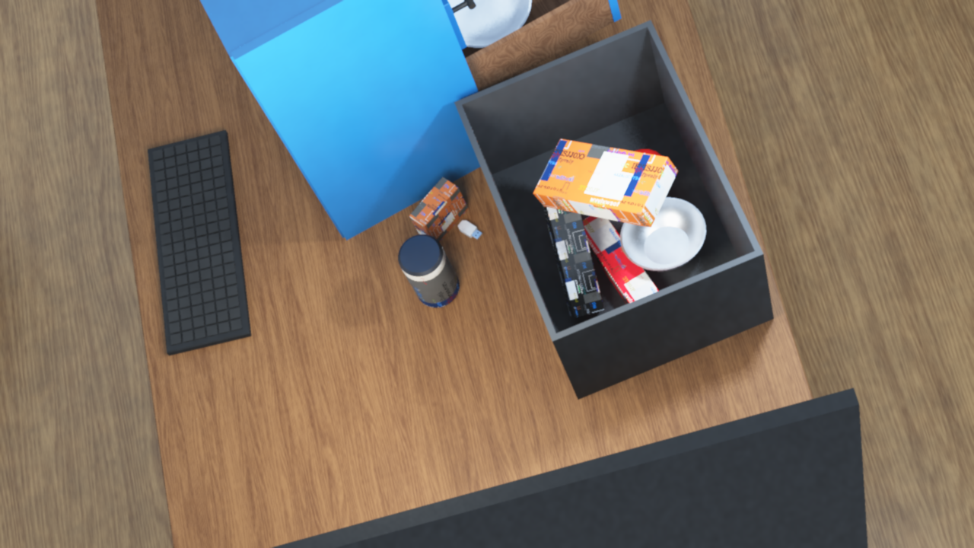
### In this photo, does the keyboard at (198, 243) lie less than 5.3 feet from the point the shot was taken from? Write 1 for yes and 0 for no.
0

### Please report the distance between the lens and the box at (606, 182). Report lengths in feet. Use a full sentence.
From the lens, the box at (606, 182) is about 8.5 feet away.

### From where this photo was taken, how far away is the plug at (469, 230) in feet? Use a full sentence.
The estimated depth of the plug at (469, 230) from the camera is 9.2 feet.

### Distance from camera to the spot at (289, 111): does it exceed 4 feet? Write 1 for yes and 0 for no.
1

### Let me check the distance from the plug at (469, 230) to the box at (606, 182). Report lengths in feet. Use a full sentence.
The distance separating the plug at (469, 230) and the box at (606, 182) is roughly 1.0 feet.

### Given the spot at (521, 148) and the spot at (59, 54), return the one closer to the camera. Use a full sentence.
Of the spot at (521, 148) and the spot at (59, 54), the lower depth value goes to the spot at (521, 148).

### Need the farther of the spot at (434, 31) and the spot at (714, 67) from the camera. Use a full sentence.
Comparing the spot at (434, 31) with the spot at (714, 67), the object at greater depth is the spot at (714, 67).

